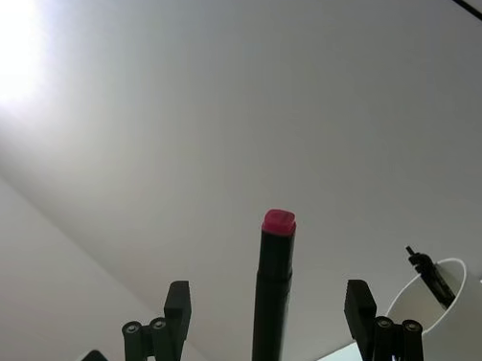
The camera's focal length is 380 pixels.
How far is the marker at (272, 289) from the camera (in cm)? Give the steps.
True size ≈ 1.3 cm
Edges: (256, 288), (289, 291)
Size in the image = sqrt((289 - 256)^2 + (291 - 288)^2) = 33 px
Distance from the camera = focal length * true size / size in the image = 380 * 1.3 / 33 = 15.0 cm
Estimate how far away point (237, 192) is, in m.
0.608
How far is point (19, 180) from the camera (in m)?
1.016
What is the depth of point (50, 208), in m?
1.013
